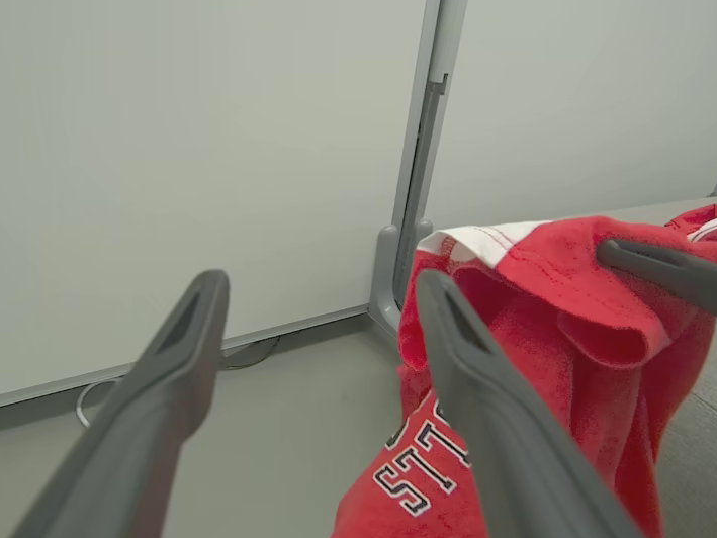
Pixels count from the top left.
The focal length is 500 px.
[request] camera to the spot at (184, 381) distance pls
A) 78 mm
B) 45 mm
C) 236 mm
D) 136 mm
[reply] A
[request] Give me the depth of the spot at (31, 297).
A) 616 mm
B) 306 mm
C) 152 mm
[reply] A
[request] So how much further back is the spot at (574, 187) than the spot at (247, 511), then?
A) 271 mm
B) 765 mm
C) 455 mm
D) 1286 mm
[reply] C
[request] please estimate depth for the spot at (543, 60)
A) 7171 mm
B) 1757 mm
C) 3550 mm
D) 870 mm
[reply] D
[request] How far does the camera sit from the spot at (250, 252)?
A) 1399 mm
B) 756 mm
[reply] B
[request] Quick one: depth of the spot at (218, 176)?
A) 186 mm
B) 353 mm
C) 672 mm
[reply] C
